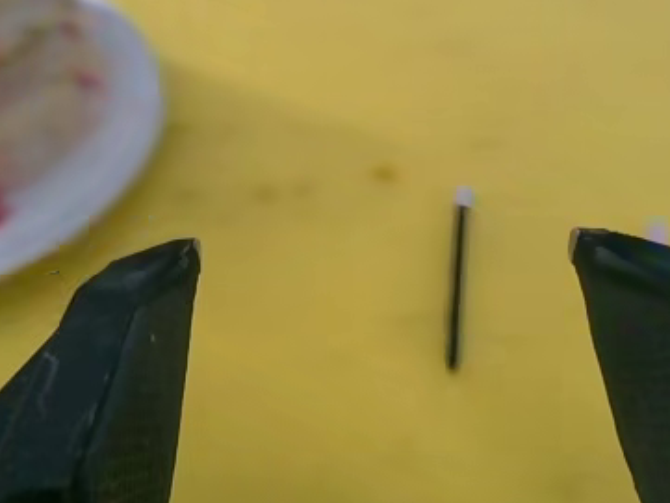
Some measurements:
(1) What distance is the point at x=622, y=414 from the camera at in cm? Format: JSON
Solution: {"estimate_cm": 9.5}
(2) Let me know the depth of the point at x=631, y=249. I need it in cm. Format: JSON
Solution: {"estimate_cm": 9.2}
(3) From the camera, how far is the point at x=648, y=219 in cm? Format: JSON
Solution: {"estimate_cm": 18.6}
(4) Please estimate how far the point at x=648, y=219 lies from the point at x=622, y=414. I need it in cm. Format: JSON
Solution: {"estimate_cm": 10.5}
